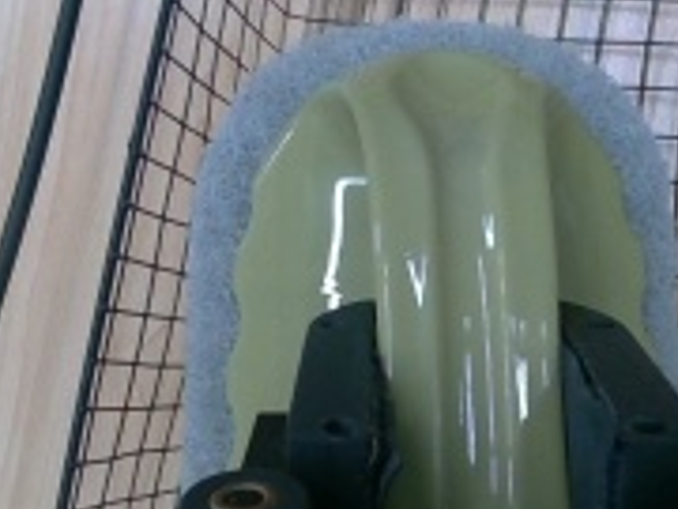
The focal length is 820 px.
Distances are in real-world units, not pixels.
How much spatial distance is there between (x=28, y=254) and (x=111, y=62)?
0.260ft

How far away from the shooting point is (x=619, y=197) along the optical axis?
15.3 centimetres

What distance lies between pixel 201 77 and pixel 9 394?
139 millimetres

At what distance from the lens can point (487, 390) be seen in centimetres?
8.8

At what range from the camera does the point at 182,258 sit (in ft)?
0.946

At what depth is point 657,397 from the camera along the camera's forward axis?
7.9cm

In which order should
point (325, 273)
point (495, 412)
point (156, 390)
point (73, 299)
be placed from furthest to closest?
point (73, 299) → point (156, 390) → point (325, 273) → point (495, 412)

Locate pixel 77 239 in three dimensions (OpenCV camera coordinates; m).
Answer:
(-0.097, -0.005, 0.310)

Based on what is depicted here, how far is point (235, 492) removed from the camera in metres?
0.072

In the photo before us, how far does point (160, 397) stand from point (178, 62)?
113mm

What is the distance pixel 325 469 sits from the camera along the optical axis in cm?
7.5

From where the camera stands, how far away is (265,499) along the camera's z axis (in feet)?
0.235

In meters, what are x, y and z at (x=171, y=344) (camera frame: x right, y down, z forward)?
(-0.058, 0.032, 0.286)

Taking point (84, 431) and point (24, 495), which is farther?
point (24, 495)

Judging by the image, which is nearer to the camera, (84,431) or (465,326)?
(465,326)

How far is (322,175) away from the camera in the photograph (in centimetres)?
11.5

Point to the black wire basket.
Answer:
(126, 250)

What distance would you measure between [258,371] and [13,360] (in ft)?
0.734
